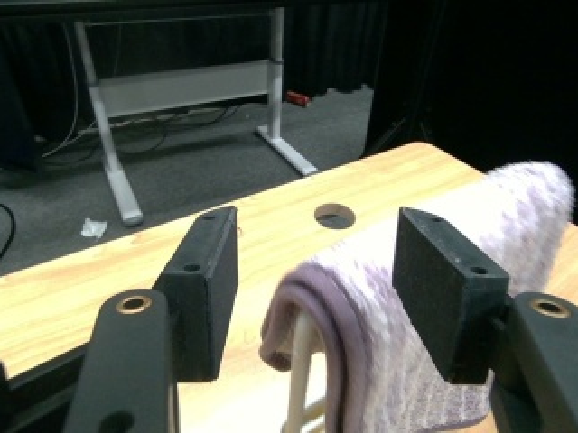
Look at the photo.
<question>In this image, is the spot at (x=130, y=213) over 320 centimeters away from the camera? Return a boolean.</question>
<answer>false</answer>
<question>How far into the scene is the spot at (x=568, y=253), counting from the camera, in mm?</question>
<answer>roughly 450 millimeters</answer>
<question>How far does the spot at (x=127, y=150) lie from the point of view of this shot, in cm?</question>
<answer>roughly 177.2 centimeters</answer>
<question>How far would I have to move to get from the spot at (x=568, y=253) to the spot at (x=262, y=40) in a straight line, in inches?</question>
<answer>roughly 75.2 inches</answer>
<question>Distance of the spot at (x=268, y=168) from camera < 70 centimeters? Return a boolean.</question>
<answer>false</answer>
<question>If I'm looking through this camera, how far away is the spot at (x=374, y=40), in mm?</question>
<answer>roughly 2482 millimeters</answer>
